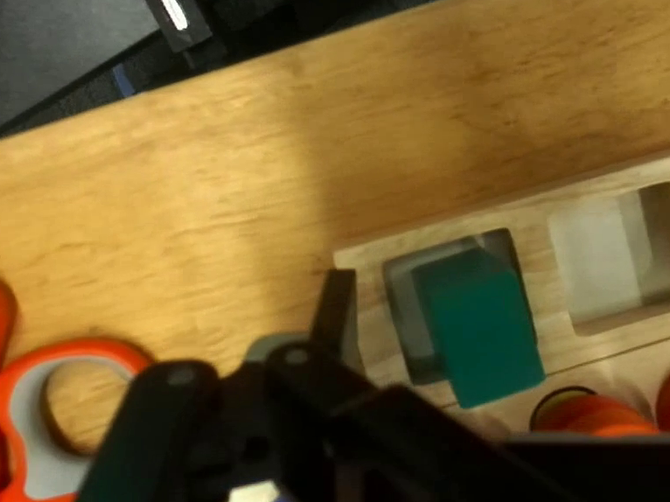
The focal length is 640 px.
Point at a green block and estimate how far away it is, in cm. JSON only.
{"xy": [491, 338], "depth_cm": 16.2}
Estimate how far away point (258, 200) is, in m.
0.189
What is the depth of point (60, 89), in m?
0.313
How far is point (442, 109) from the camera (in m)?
0.191
